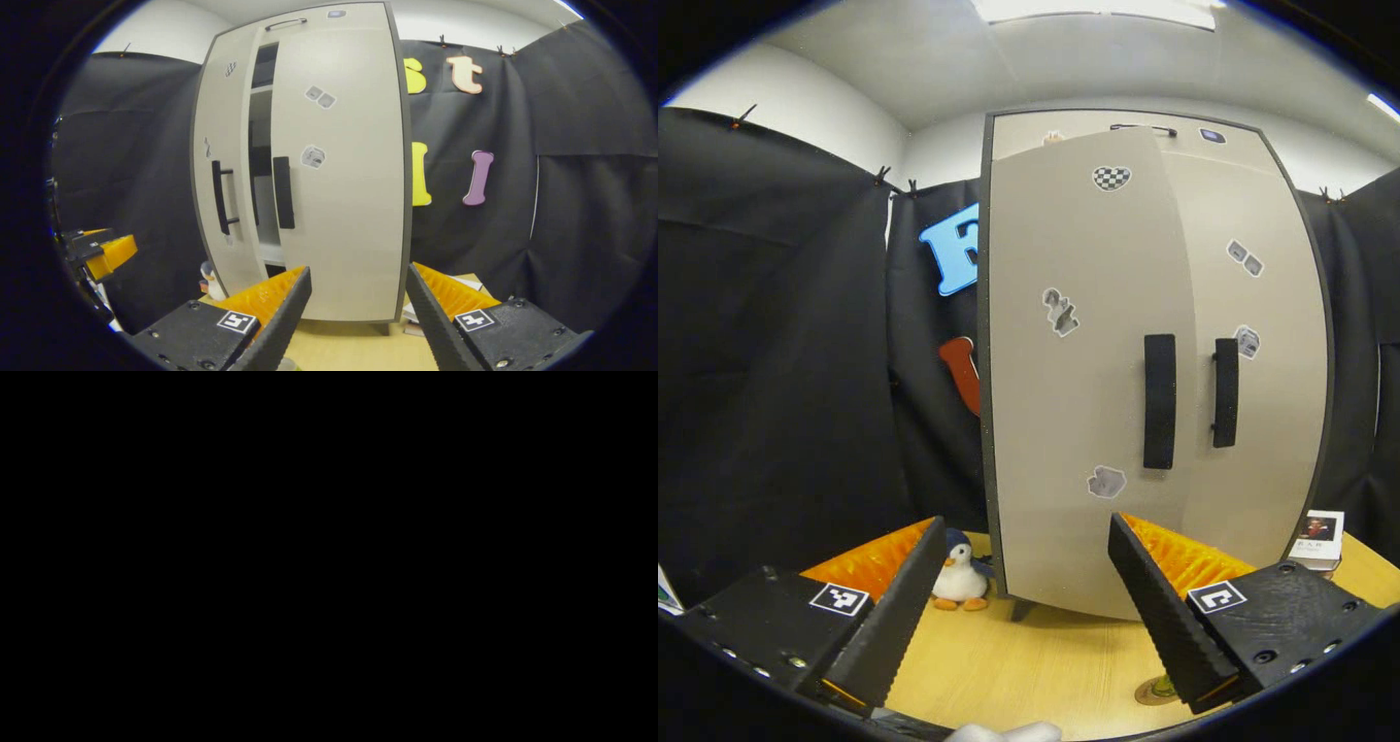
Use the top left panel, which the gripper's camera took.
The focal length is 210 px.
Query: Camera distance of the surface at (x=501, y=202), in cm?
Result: about 74.4 centimetres
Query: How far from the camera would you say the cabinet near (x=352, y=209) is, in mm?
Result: about 361 millimetres
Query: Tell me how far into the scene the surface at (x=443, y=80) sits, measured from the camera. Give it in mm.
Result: about 774 millimetres
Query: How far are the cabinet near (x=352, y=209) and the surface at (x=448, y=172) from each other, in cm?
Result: about 67.0 centimetres
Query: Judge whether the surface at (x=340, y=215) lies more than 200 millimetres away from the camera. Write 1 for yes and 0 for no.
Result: 1
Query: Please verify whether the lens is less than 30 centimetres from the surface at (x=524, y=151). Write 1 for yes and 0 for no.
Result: 0
